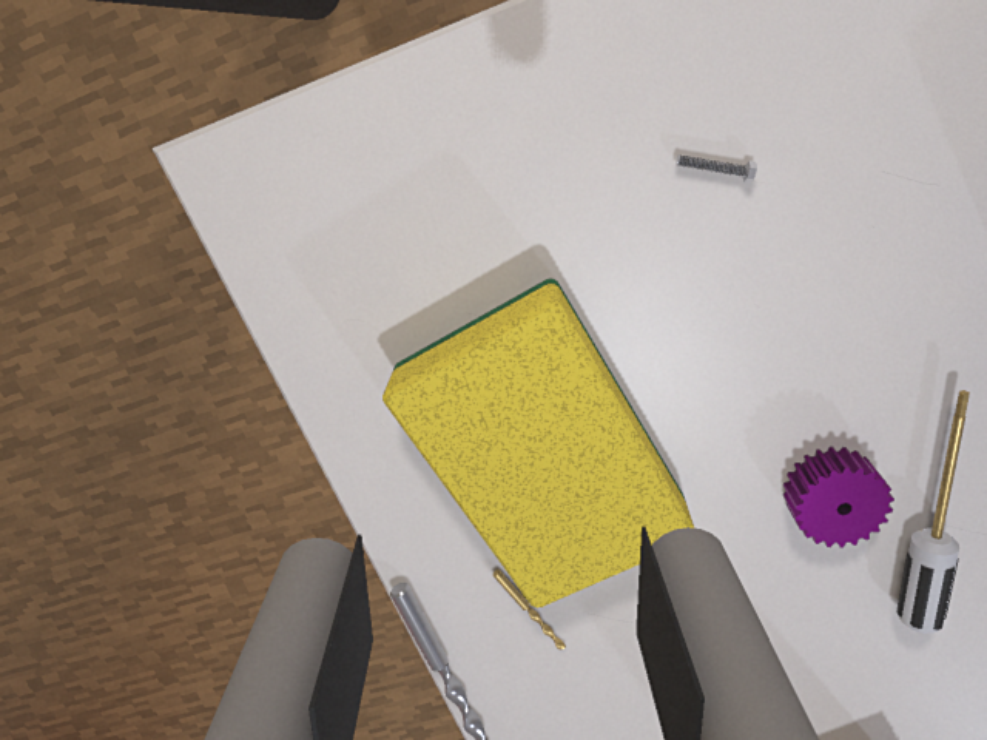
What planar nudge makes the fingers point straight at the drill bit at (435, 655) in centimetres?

left by 2.7 centimetres; down by 17.0 centimetres

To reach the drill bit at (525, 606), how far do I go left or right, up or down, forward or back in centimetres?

right by 1.4 centimetres; down by 14.3 centimetres; forward by 17.0 centimetres

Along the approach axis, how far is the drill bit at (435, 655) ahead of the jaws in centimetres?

approx. 16.8 centimetres

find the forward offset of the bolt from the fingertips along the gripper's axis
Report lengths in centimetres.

approx. 15.9 centimetres

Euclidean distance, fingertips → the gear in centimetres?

approx. 21.3 centimetres

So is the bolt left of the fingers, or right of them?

right

